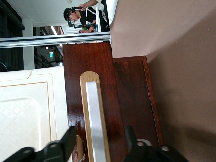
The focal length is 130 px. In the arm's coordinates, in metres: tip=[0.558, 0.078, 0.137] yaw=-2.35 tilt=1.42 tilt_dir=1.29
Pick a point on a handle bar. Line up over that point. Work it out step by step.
Handle bar: at (96, 114)
Going straight down, the gripper lands at: (199, 108)
Gap right in the picture ~ -0.004 m
Gap up in the picture ~ 0.014 m, after correcting for the viewing angle (in raw pixels, the point is below the landing spot)
Picture right, in the arm's axes = (cos(yaw), sin(yaw)) = (cos(-2.35), sin(-2.35)) = (-0.703, -0.711)
Picture up, in the arm's axes = (-sin(yaw), cos(yaw)) = (0.711, -0.703)
Move = gap right * picture right + gap up * picture up = -0.004 * (-0.703, -0.711) + 0.014 * (0.711, -0.703) = (0.013, -0.007) m
Goal = tip + move = (0.558, 0.078) + (0.013, -0.007) = (0.571, 0.071) m
Distance to move = sqrt(0.013**2 + (-0.007)**2) = 0.015 m
Lined up to begin with (within 0.02 m)? 0.015 < 0.02, so yes
